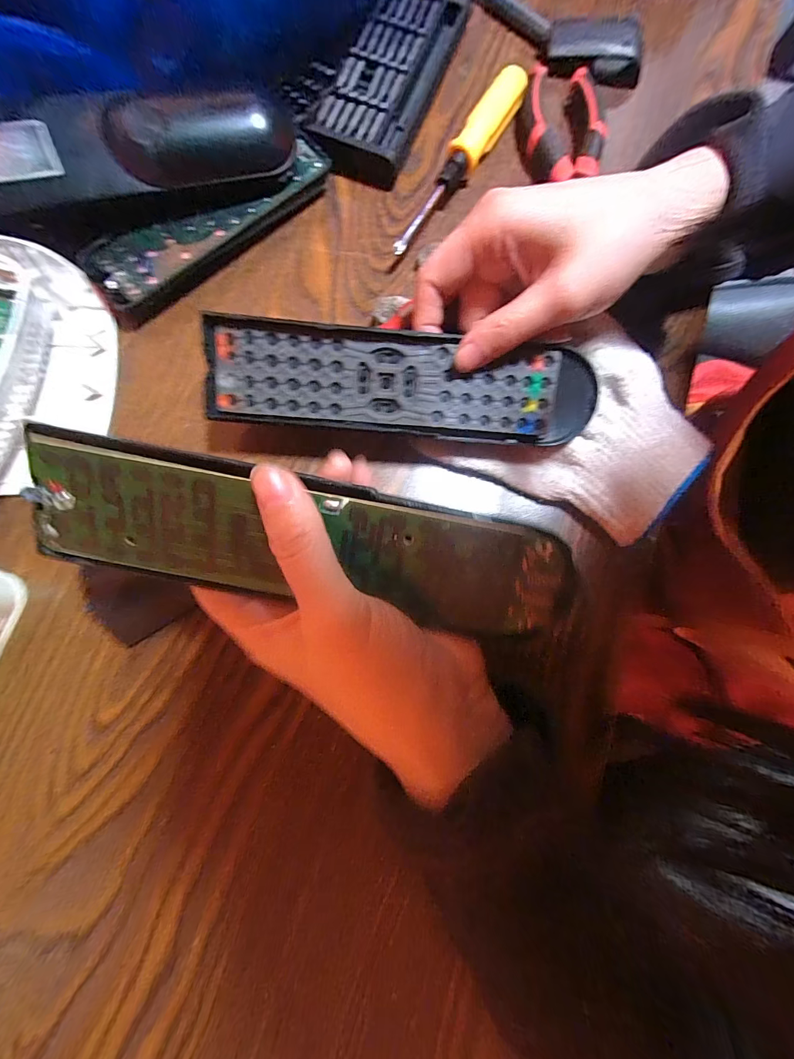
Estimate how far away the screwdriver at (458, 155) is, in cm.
24.4
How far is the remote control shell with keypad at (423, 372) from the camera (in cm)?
19.7
